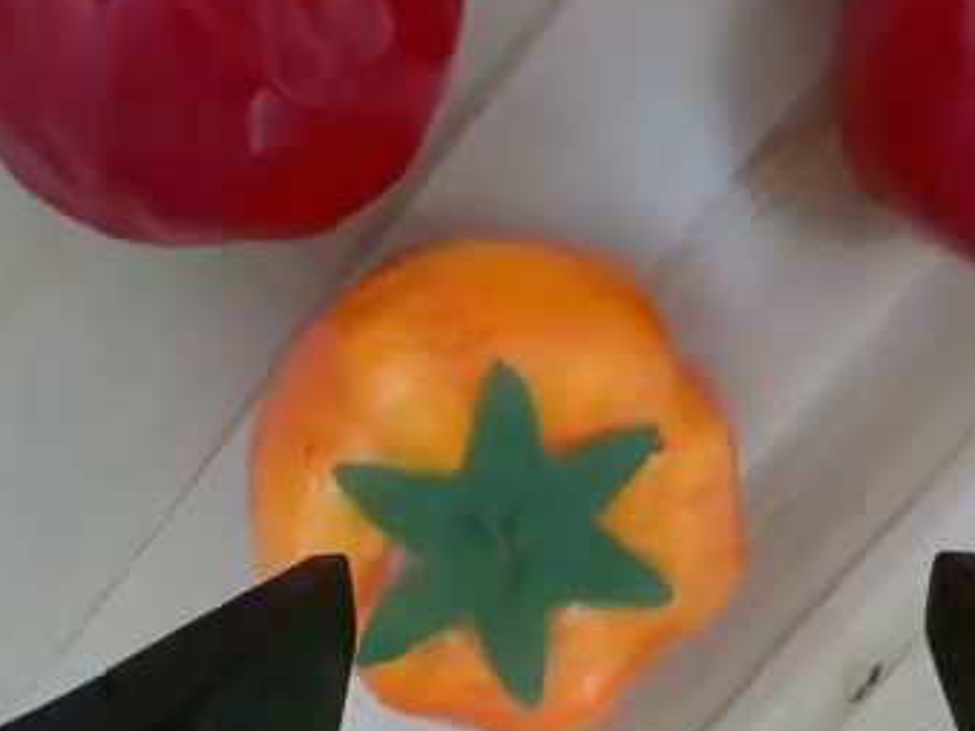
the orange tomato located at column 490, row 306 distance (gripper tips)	2 in
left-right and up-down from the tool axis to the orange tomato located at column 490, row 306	1 in left, 1 in up
